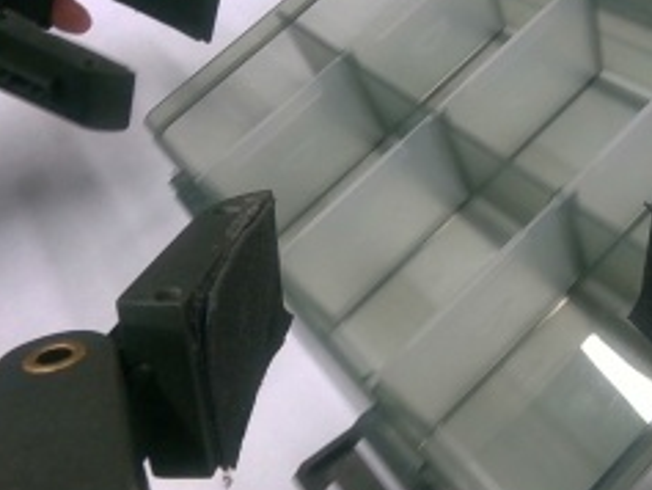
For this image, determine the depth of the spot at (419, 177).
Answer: 17.7cm
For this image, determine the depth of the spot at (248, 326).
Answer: 8.8cm
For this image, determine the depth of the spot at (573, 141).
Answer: 18.8cm
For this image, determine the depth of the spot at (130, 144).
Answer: 30.7cm
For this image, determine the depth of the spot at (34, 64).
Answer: 18.7cm
